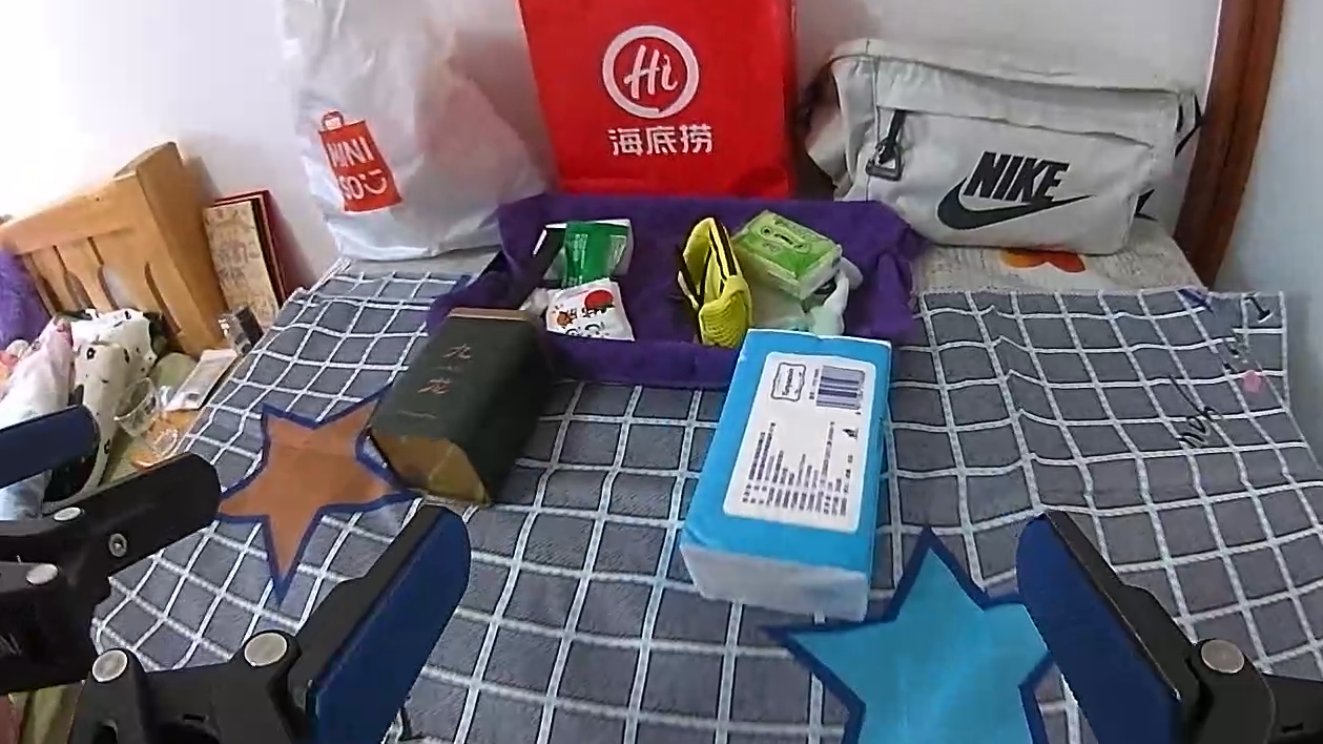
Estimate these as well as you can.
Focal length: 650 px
Which way the blue star at (x=927, y=677) moves to reach the yellow pouch at (x=722, y=311), left or right in the image: left.
The yellow pouch at (x=722, y=311) is the target; the vertical direction the blue tissue pack at (x=781, y=524) needs to travel in the image is up.
To get the blue tissue pack at (x=781, y=524) to the position of the blue star at (x=927, y=677), move it in camera terms 0.072 m right, 0.078 m down and 0.019 m back.
the yellow pouch at (x=722, y=311) is the destination; in depth from the camera, the blue star at (x=927, y=677) goes farther
